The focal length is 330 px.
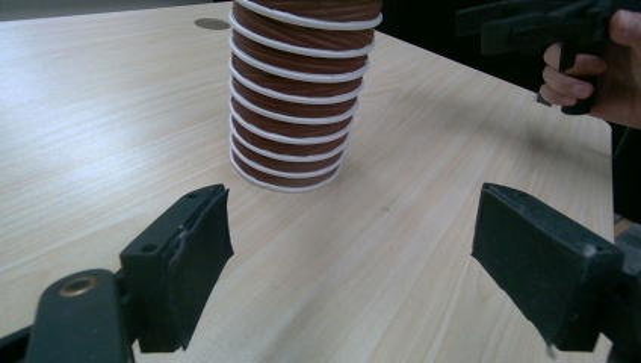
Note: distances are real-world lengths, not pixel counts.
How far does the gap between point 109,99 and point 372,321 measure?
274mm

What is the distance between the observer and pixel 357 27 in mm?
172

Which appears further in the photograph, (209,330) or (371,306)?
(371,306)

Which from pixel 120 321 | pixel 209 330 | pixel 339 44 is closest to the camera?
pixel 120 321

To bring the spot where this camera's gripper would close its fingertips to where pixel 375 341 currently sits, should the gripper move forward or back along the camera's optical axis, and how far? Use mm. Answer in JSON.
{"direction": "forward", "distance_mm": 48}

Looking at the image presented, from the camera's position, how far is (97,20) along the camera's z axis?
40.0 centimetres

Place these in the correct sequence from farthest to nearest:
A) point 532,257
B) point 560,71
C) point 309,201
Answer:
point 560,71, point 309,201, point 532,257

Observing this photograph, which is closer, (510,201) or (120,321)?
(120,321)

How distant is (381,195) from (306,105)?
0.094 metres

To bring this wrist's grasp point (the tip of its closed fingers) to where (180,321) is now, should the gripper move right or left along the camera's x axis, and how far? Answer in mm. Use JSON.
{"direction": "left", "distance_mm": 40}

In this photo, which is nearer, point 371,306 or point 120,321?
point 120,321

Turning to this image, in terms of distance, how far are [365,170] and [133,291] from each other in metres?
0.217

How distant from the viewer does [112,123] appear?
0.254 meters

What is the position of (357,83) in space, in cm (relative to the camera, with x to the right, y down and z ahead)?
(2.3, -6.1, 20.5)

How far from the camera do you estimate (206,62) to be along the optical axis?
14.40 inches

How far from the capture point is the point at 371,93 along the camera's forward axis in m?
0.382

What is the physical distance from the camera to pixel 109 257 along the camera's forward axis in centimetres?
17.1

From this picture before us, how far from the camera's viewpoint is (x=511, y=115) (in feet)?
1.328

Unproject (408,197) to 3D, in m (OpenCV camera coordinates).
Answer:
(0.067, 0.012, 0.250)

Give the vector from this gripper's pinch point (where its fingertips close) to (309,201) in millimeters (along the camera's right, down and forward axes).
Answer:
(-18, 7, 114)

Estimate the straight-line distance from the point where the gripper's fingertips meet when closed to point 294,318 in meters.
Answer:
0.082

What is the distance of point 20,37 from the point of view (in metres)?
0.331

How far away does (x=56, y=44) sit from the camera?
33.4 cm

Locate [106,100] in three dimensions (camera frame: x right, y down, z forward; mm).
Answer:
(-182, -69, 276)

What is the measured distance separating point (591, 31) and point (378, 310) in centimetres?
24.6

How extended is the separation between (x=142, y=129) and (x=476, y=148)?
30.3cm

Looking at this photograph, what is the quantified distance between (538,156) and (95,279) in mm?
389
